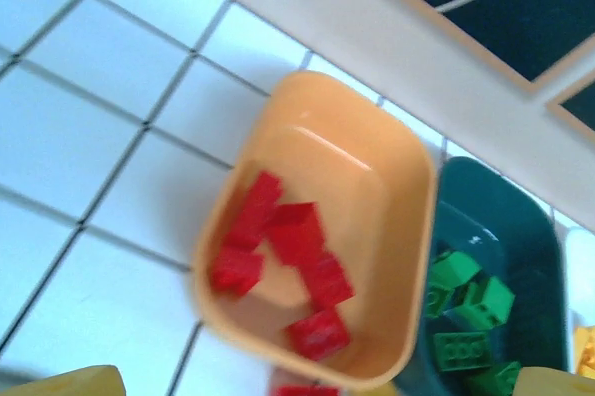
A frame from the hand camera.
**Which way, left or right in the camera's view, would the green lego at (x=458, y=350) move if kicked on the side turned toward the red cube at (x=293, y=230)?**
right

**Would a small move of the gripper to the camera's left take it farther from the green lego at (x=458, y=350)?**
yes

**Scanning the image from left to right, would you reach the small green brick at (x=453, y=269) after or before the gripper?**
after

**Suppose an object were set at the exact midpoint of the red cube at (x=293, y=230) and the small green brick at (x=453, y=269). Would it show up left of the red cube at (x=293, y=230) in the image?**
no

